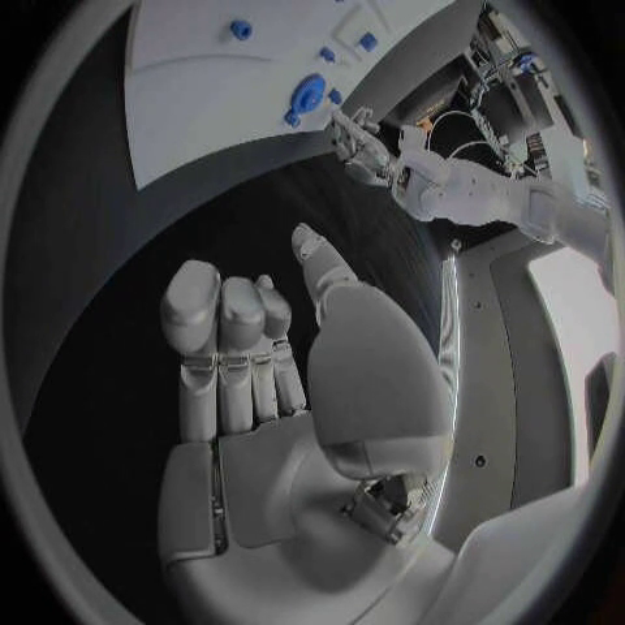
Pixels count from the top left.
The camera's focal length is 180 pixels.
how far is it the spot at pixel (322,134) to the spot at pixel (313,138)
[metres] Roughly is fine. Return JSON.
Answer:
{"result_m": 0.04}
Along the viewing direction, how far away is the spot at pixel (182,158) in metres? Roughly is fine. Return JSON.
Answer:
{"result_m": 0.14}
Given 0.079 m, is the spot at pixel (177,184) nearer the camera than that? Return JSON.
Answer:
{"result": false}
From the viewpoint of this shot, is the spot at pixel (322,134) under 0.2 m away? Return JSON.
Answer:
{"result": false}
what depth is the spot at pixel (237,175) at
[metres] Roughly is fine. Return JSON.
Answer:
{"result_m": 0.27}
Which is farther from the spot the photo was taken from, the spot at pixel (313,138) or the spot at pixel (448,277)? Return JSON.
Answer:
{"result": "spot at pixel (448,277)"}
